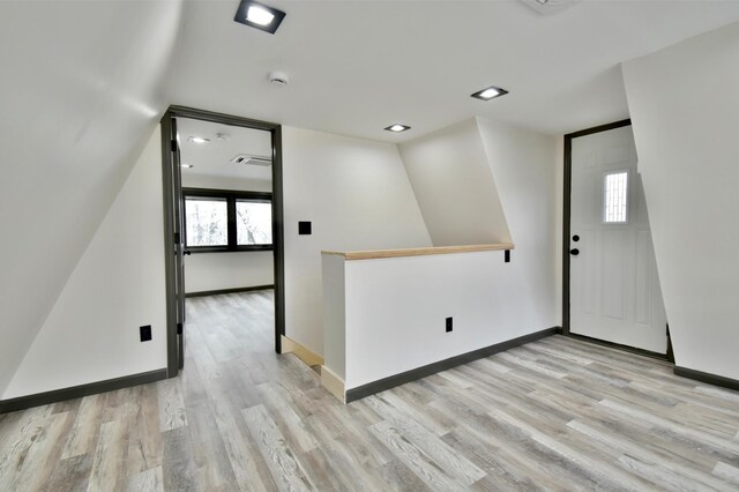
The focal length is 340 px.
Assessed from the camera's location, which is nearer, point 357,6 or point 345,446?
point 357,6

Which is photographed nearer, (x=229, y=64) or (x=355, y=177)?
(x=229, y=64)

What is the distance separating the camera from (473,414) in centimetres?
207

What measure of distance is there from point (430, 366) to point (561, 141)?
8.80 feet

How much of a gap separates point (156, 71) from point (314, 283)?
81.8 inches

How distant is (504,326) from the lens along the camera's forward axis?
10.4 feet

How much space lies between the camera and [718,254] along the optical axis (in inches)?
83.4

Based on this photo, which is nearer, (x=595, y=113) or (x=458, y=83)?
(x=458, y=83)

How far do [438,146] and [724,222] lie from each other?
83.4 inches

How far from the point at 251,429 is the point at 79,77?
180 centimetres

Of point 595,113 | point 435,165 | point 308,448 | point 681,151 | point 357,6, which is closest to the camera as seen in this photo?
point 357,6

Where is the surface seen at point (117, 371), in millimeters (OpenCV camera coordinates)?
(-1780, 884, 2416)

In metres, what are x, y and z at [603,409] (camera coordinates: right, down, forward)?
(1.43, 1.00, 2.10)

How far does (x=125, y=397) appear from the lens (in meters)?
2.30

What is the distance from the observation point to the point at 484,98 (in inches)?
98.9

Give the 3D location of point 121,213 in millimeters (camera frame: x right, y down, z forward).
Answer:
(-1740, -231, 2406)

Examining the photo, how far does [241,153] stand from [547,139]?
11.8 ft

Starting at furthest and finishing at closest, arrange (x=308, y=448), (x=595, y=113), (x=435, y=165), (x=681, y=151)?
(x=435, y=165), (x=595, y=113), (x=681, y=151), (x=308, y=448)

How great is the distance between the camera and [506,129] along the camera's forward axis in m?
3.16

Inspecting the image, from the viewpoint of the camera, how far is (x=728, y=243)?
2.07m

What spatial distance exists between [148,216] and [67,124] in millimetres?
1703

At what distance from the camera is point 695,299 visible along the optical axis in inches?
88.9

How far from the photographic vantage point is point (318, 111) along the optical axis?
271cm
